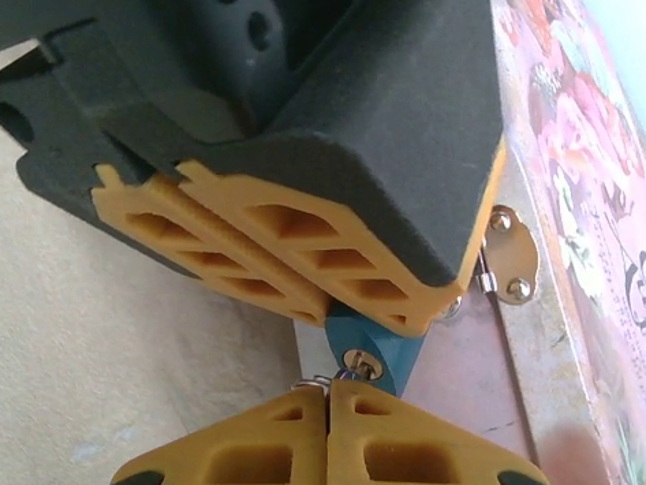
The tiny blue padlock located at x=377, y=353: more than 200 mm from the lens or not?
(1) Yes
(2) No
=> (2) No
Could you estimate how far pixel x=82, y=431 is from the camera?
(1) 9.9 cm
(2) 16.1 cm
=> (2) 16.1 cm
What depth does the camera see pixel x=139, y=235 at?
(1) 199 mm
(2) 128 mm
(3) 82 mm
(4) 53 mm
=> (3) 82 mm
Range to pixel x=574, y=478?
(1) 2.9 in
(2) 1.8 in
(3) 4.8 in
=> (3) 4.8 in
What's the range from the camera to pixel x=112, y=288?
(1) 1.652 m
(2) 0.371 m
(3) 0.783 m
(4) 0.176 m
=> (4) 0.176 m
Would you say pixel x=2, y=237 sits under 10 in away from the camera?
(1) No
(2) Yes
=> (2) Yes
